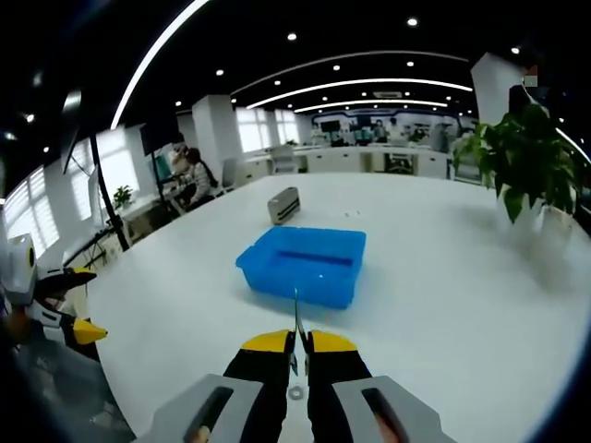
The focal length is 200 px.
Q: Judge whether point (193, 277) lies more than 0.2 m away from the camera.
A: yes
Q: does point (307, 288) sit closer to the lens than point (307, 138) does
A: yes
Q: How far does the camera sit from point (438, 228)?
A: Approximately 0.364 m.
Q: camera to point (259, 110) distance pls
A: Roughly 5.105 m from the viewpoint.
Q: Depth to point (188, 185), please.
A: Looks like 2.004 m.
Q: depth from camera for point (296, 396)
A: Approximately 0.141 m.
